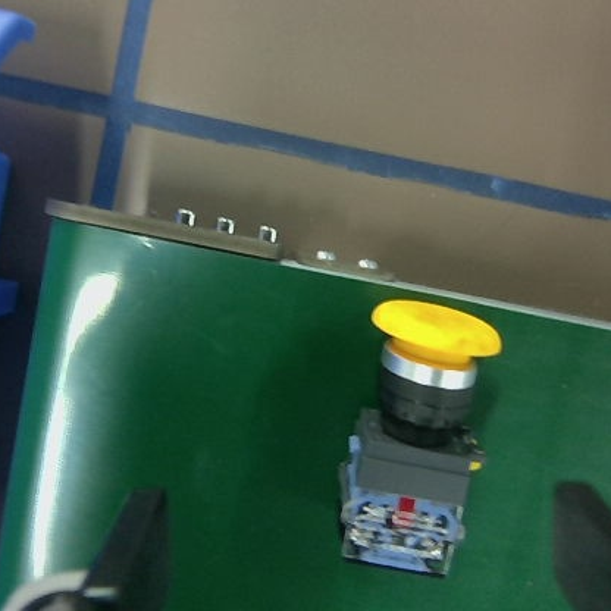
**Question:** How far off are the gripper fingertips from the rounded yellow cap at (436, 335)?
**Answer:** Approximately 7.3cm

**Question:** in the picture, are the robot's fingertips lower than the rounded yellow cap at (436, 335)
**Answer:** Yes

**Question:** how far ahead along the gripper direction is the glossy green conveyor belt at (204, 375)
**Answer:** Approximately 7.7cm

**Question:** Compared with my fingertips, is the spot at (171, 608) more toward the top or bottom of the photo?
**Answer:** Bottom

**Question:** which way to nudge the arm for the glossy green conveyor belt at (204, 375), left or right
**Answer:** Left

